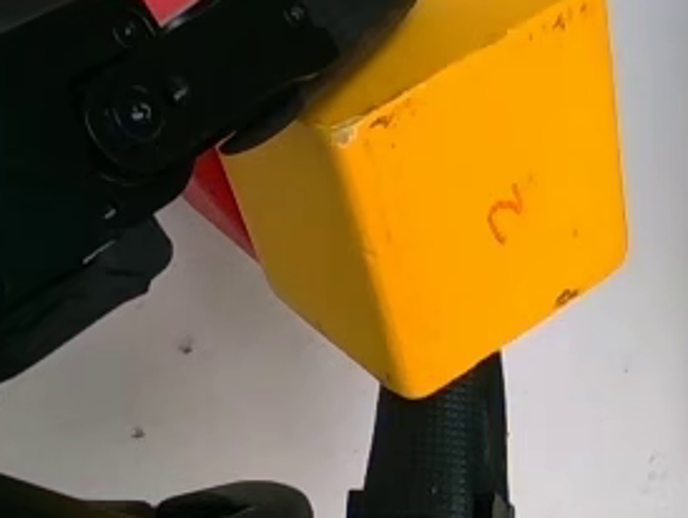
Which is closer to where the photo was taken from, the surface at (x=91, y=144) or the surface at (x=141, y=320)? Answer in JSON.
Answer: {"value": "surface at (x=91, y=144)"}
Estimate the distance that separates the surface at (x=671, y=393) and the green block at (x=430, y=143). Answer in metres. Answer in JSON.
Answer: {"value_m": null}
What's the camera depth reading for the yellow block at (x=458, y=174), in metres? Answer in JSON.
Answer: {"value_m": 0.137}
From this vantage point, how far off is the surface at (x=408, y=209), in metres? Answer in JSON.
Answer: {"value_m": 0.132}
